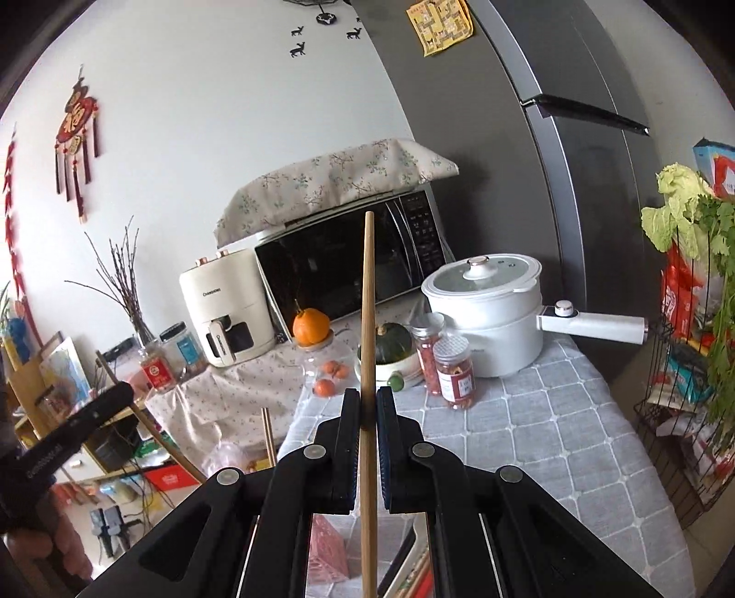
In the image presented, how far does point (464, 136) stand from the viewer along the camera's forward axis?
62.7 cm

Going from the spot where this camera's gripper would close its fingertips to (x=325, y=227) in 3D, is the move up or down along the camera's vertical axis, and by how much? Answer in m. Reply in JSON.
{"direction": "up", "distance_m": 0.257}

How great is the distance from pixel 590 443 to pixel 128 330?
136.8 centimetres

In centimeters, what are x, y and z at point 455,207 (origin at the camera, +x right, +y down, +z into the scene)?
(27.9, -38.1, 84.6)

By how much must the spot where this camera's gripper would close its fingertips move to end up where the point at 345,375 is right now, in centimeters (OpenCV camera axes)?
(-5.8, 8.2, 51.8)

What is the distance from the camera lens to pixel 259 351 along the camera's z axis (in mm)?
722

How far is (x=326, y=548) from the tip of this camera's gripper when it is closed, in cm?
22.5

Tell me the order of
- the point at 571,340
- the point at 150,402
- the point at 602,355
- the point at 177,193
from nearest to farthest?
the point at 571,340, the point at 602,355, the point at 150,402, the point at 177,193

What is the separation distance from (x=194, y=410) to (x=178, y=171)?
2.635 feet

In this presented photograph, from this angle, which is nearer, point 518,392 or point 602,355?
point 518,392

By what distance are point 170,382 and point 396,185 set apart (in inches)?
31.95

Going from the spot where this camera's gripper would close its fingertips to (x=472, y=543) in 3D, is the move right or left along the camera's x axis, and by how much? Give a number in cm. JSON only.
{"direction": "right", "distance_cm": 1.9}

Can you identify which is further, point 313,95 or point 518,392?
point 313,95

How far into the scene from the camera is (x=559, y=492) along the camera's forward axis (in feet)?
0.79

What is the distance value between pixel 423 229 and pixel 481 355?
1.196 feet

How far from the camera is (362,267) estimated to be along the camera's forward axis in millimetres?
664

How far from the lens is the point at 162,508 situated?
0.70m

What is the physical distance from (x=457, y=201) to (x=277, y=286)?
2.011ft

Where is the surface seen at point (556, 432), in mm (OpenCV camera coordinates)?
(269, 156, 320)

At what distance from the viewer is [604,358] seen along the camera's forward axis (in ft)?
1.90

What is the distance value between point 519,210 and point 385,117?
62.7cm

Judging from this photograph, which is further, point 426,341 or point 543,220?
point 543,220

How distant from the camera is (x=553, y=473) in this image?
0.880 feet

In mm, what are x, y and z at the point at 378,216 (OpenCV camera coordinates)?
(21, -253, 637)

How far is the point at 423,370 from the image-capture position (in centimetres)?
49.2

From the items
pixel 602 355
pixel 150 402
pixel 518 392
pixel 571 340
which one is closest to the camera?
pixel 518 392

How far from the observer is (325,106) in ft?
2.57
